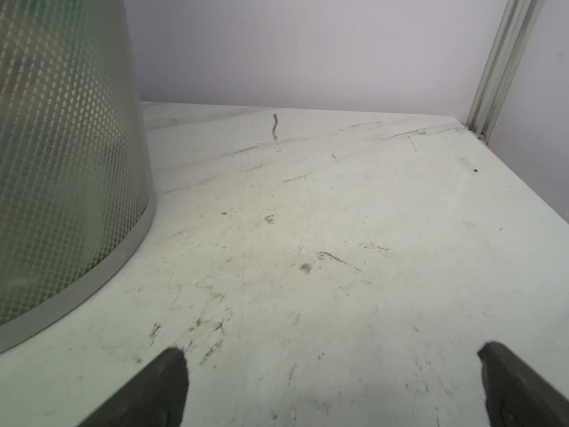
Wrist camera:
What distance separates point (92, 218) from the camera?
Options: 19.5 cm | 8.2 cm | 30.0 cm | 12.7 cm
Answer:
19.5 cm
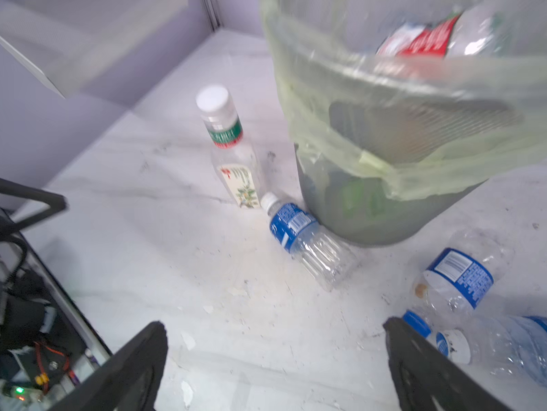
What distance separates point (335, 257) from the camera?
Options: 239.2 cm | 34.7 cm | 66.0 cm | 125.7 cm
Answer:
34.7 cm
